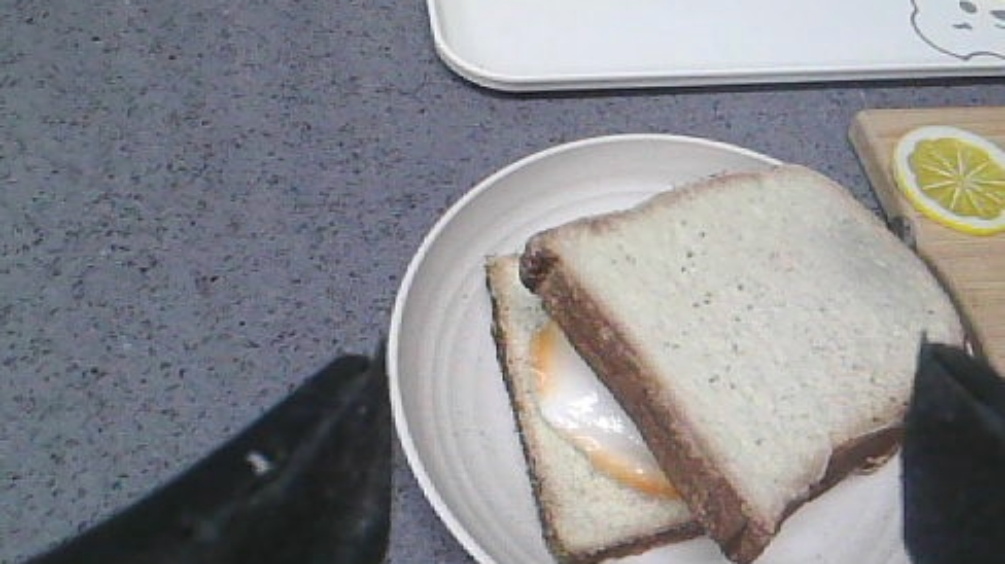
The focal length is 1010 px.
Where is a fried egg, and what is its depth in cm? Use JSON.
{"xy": [575, 404], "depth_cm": 31.2}
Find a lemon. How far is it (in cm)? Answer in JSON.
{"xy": [952, 171], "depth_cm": 43.0}
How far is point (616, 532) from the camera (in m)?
0.296
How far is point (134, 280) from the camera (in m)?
0.339
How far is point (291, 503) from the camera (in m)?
0.083
